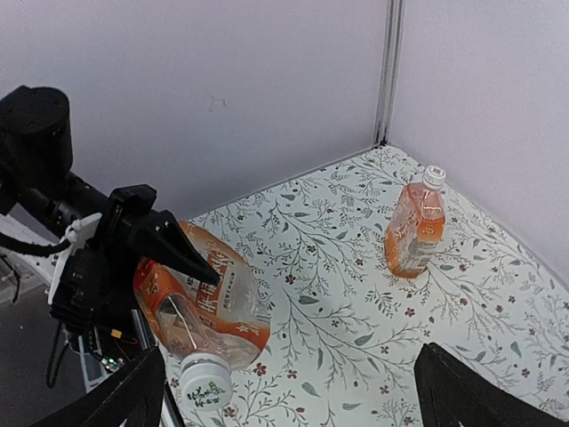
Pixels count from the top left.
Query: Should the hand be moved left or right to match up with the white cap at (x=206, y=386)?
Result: left
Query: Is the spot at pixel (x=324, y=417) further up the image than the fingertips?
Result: no
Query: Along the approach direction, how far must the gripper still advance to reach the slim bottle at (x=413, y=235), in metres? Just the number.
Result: 0.298
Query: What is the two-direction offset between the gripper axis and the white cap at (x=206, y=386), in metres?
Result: 0.045 to the left; 0.061 down
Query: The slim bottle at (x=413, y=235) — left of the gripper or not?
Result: no
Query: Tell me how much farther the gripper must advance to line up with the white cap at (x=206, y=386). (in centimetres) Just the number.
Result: 2.8
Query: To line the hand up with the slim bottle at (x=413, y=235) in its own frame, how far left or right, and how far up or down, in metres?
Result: 0.187 to the right; 0.120 down
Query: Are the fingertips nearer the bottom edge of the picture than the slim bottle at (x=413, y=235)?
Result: yes
